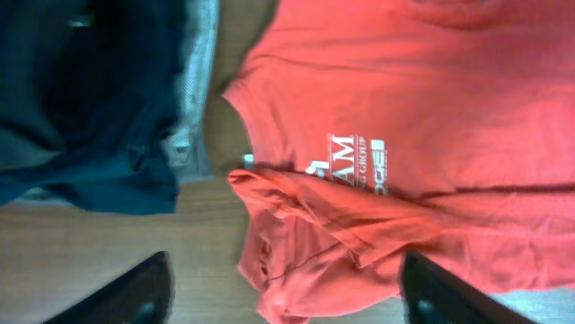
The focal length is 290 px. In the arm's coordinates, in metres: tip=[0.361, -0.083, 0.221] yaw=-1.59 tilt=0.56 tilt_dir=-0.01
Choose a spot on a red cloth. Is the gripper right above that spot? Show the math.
Red cloth: pixel (402, 97)
Where the gripper would land: (287, 216)
Gap right in the image ≈ 0.130 m
Gap up in the image ≈ 0.135 m
Image right, in the arm's axes = (cos(yaw), sin(yaw)) = (cos(-1.59), sin(-1.59)) = (-0.019, -1.000)
Image up, in the arm's axes = (-sin(yaw), cos(yaw)) = (1.000, -0.019)
Move = gap right × image right + gap up × image up = 0.130 × (-0.019, -1.000) + 0.135 × (1.000, -0.019) = (0.133, -0.133) m
New position = tip + move = (0.361, -0.083) + (0.133, -0.133) = (0.494, -0.216) m
Distance to move = √(0.133² + (-0.133)²) = 0.188 m
Lined up (within 0.02 m)? 0.188 ≥ 0.02, so no
